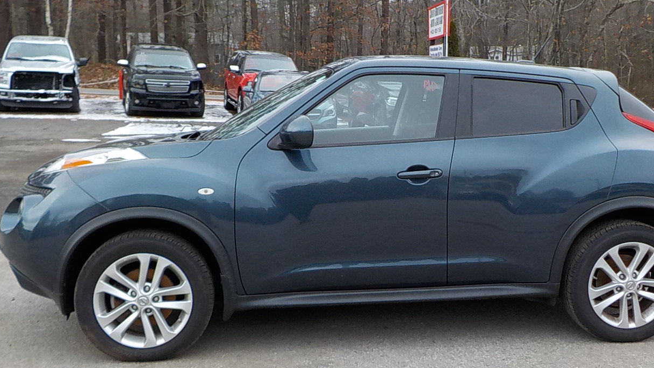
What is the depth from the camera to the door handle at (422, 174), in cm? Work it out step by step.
Edges: (397, 176), (442, 172)
Physical size parallel to the image plane ≈ 23.4 cm
Size in the image = √((442 − 397)² + (176 − 172)²) = 45 px
Focal length ≈ 740 px
Distance = focal length × physical size / size in the image = 740 × 23.4 / 45 = 384.8 cm
